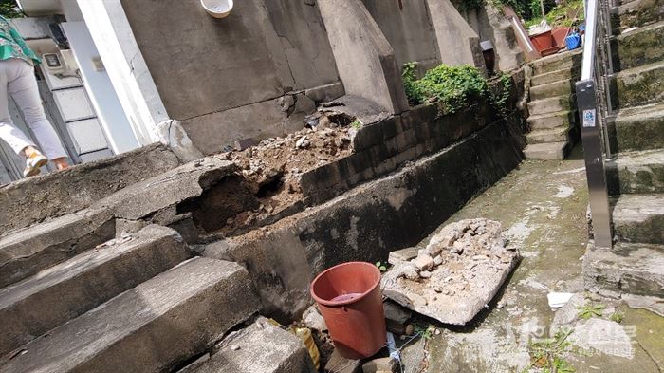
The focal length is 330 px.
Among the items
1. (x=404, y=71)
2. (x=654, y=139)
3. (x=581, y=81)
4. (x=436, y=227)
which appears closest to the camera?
(x=581, y=81)

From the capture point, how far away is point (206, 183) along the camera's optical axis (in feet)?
9.20

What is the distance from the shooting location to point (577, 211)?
3.76 m

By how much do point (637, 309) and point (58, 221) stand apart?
13.6 ft

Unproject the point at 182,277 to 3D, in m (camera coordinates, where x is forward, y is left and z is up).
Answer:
(2.02, 0.93, -0.56)

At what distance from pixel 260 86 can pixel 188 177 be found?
1.87 meters

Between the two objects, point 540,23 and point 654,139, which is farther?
point 540,23

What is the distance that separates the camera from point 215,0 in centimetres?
380

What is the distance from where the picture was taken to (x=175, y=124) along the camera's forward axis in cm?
345

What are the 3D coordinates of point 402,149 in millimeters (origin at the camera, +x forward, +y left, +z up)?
(4418, -960, 502)

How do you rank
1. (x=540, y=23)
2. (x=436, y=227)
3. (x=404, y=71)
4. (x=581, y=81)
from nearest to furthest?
(x=581, y=81), (x=436, y=227), (x=404, y=71), (x=540, y=23)

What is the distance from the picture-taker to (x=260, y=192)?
3.41 m

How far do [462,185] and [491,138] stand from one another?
4.90 ft

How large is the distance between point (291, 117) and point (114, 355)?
3.44 meters

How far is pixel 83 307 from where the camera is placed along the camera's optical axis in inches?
75.1

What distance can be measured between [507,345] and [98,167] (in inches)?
146

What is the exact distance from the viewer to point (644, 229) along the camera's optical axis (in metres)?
2.14

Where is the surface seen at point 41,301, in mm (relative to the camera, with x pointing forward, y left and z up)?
(1782, 1593, -629)

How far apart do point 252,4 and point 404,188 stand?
9.96 feet

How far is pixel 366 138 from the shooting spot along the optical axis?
3.93m

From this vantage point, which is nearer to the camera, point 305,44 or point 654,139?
point 654,139

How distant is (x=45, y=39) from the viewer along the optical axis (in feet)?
19.4

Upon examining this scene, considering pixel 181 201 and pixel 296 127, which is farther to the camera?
pixel 296 127
